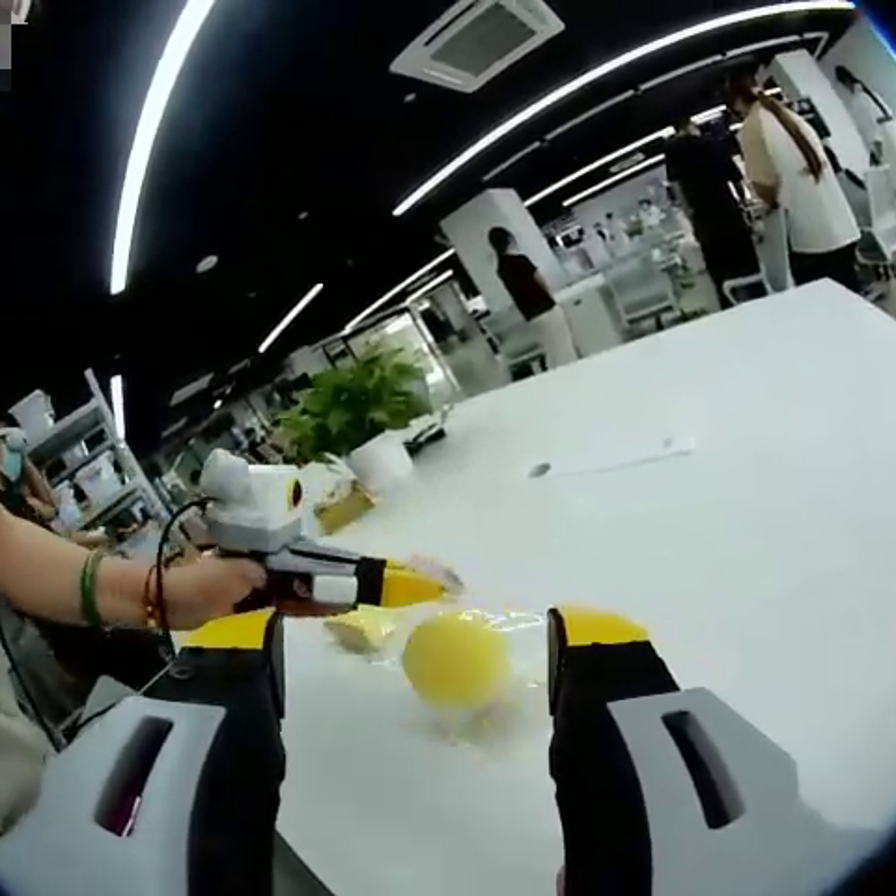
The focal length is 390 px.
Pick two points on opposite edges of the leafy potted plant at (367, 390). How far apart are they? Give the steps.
Actual size ~ 27.0 cm
Edge pixels: (340, 455), (383, 352)
Size in the image = sqrt((383 - 340)**2 + (455 - 352)**2) = 112 px
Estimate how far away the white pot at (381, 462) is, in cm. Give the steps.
Actual size ~ 13.4 cm
Edge pixels: (359, 477), (405, 449)
Size in the image = sqrt((405 - 359)**2 + (477 - 449)**2) = 54 px
Distance from the camera = focal length * actual size / size in the image = 390 * 13.4 / 54 = 96.8 cm
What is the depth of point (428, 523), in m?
0.672
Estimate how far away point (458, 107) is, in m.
2.608
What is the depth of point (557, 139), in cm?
410.9
